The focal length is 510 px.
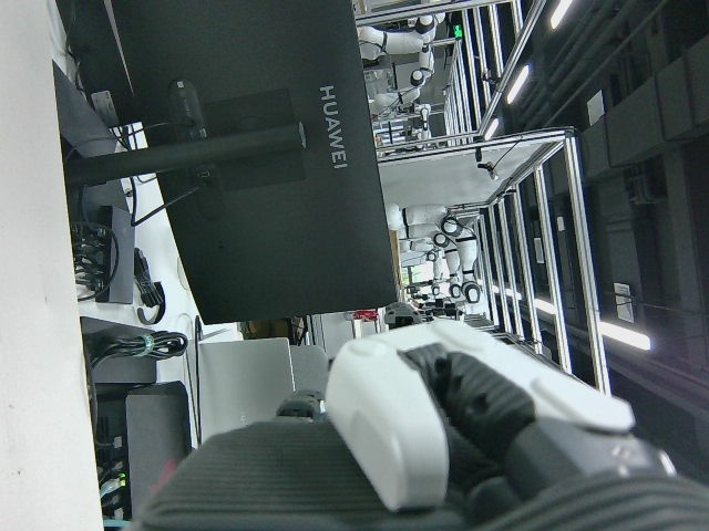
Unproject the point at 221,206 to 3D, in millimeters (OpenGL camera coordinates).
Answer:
(-190, 89, -725)

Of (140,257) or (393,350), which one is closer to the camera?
(393,350)

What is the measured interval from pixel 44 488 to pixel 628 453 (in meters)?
0.528

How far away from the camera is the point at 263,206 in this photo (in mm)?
712

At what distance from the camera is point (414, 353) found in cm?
10.4

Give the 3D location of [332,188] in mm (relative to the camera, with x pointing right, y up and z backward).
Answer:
(-31, 108, -685)

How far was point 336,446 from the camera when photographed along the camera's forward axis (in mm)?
97

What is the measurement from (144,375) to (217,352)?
0.633 feet

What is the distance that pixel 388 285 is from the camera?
0.723 meters

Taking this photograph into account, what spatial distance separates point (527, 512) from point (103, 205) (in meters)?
0.774

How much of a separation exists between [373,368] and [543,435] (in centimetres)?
3.2

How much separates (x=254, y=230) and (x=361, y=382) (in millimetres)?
654

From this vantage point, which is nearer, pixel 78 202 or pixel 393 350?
pixel 393 350

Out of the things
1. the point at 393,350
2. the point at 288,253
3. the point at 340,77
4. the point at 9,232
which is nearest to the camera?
the point at 393,350

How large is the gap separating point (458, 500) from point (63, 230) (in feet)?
1.866

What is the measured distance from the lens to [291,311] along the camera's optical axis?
773 mm

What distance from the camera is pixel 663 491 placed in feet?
0.219

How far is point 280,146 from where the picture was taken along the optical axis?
24.93 inches

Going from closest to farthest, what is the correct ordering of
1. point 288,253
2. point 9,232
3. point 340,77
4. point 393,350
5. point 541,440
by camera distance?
point 541,440
point 393,350
point 9,232
point 340,77
point 288,253

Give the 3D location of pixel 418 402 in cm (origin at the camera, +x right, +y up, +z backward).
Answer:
(1.0, -2.2, -8.6)

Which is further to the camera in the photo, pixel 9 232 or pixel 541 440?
pixel 9 232

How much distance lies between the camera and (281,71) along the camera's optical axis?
0.648m

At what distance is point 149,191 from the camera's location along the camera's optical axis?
86.5cm
